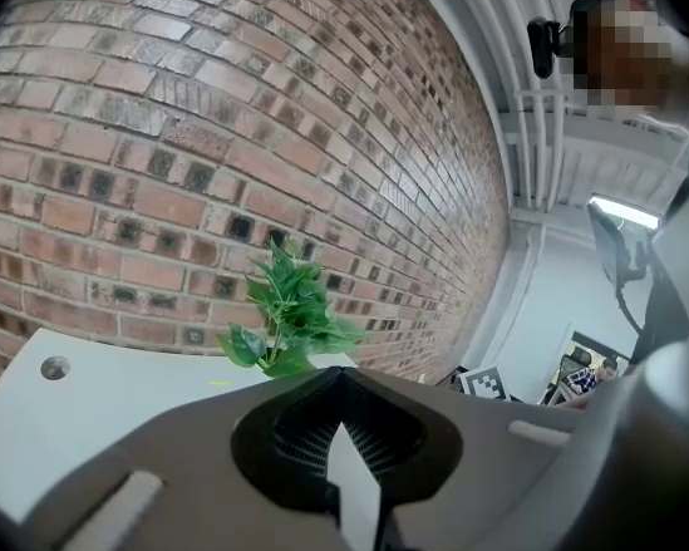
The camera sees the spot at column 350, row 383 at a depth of 0.093 m.
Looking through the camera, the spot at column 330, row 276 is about 0.495 m away.
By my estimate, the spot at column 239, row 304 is 0.363 m from the camera.
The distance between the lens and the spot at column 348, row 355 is 0.653 m.
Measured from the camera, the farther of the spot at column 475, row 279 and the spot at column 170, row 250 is the spot at column 475, row 279.
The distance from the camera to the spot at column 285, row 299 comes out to 0.289 m.
